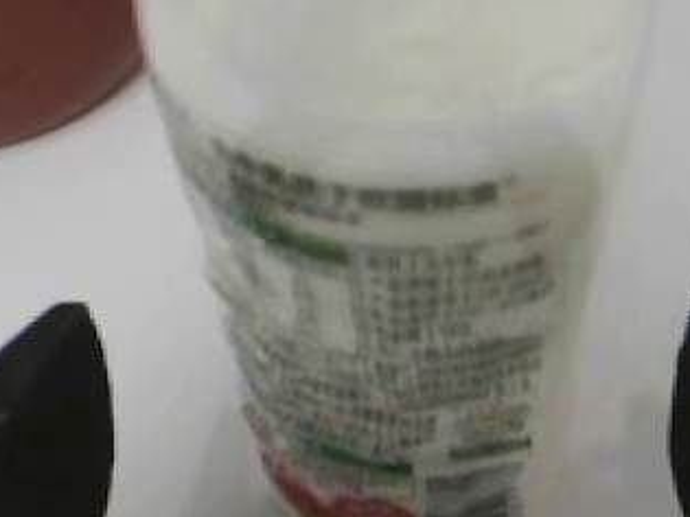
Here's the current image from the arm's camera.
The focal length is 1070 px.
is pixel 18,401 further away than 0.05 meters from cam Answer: Yes.
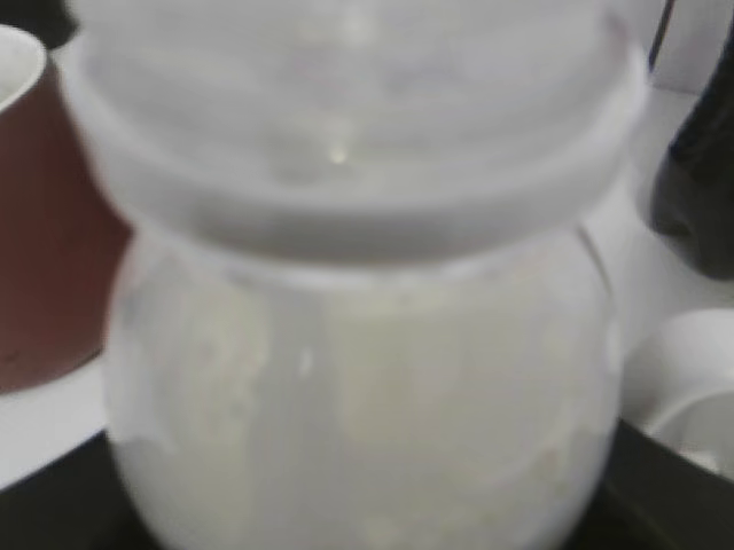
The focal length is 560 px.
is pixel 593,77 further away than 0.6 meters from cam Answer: No.
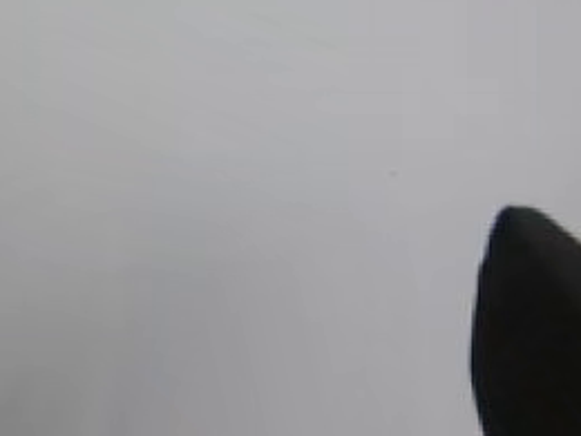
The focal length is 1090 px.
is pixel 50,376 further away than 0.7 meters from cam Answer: No.
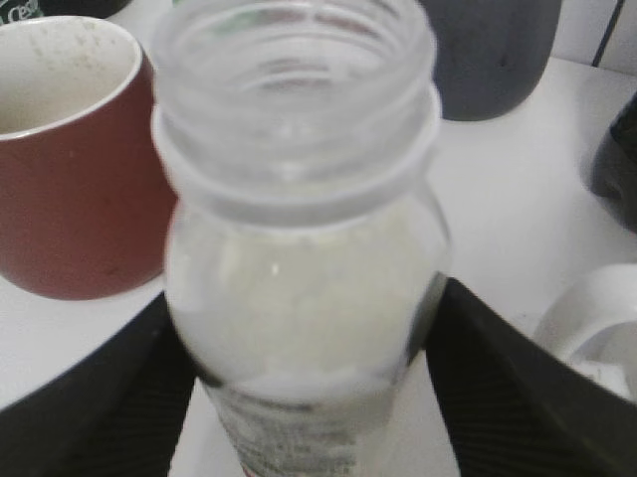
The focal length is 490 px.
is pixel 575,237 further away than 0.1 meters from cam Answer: Yes.
